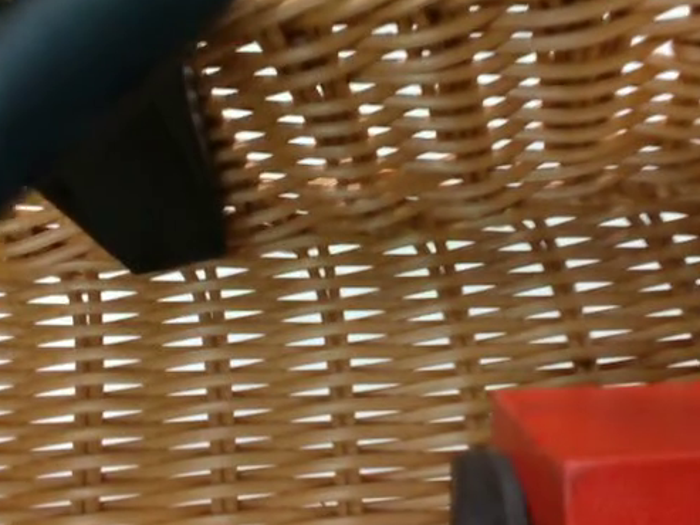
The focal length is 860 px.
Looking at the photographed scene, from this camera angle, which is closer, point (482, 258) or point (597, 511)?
point (597, 511)

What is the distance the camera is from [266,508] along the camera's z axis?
0.17m

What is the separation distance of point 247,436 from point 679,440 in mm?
105

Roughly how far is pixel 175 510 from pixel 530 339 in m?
0.08

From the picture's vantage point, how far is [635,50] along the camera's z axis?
16.0 cm

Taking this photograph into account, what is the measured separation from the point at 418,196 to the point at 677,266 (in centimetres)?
6.1

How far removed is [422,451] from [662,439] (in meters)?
0.09

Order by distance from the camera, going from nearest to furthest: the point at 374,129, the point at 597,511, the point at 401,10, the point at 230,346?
the point at 597,511 < the point at 401,10 < the point at 374,129 < the point at 230,346

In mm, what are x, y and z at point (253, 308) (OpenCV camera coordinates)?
(-21, 10, 187)

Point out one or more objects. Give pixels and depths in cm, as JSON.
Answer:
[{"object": "red block", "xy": [666, 481], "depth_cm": 8.3}]

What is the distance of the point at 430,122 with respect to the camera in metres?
0.16

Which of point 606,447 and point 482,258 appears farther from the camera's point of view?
point 482,258

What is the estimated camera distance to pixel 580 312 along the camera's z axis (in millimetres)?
187

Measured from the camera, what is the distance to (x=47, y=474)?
0.17m

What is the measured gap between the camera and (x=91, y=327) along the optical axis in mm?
186

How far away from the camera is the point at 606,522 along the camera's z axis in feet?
0.27

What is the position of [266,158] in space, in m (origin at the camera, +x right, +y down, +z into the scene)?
(-0.016, -0.020, 0.166)

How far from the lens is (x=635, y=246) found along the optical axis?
19.2 cm
